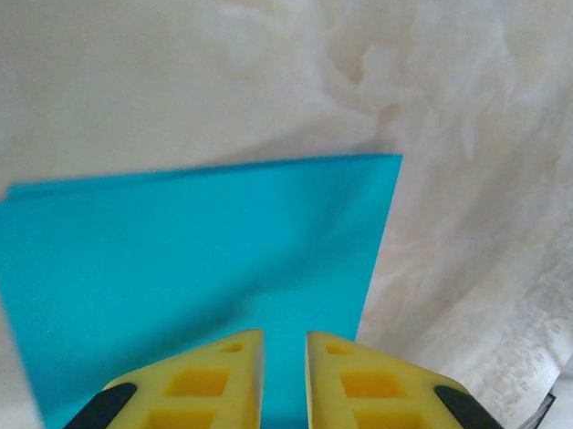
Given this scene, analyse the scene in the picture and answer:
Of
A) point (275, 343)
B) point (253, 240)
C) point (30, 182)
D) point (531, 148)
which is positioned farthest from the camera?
point (531, 148)

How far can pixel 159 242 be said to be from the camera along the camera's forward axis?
0.256 ft

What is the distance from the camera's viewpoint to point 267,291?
10.4 centimetres

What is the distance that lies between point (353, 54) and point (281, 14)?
0.073ft

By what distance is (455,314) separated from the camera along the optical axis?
0.19m

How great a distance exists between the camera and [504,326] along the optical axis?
253mm

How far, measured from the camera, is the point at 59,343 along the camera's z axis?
0.245ft

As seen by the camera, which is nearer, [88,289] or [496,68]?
[88,289]

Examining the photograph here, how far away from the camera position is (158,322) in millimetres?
87

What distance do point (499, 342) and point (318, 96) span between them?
263 mm

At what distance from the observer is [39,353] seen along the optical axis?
73mm

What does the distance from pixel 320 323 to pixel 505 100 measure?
0.11m

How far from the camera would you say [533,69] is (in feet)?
0.45

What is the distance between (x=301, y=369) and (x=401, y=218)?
2.59 inches

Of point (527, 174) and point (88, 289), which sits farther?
point (527, 174)

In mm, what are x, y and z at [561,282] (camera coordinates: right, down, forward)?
(226, 56, 294)

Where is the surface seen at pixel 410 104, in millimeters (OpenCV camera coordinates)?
(36, -32, 106)

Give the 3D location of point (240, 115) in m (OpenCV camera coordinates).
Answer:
(-0.010, -0.021, 0.077)

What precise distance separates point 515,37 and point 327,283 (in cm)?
10.5

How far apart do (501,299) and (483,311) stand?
0.02m

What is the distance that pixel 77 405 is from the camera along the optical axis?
3.27 inches

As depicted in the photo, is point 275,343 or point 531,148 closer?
point 275,343

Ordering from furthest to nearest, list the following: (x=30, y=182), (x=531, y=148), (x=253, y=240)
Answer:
(x=531, y=148) → (x=253, y=240) → (x=30, y=182)
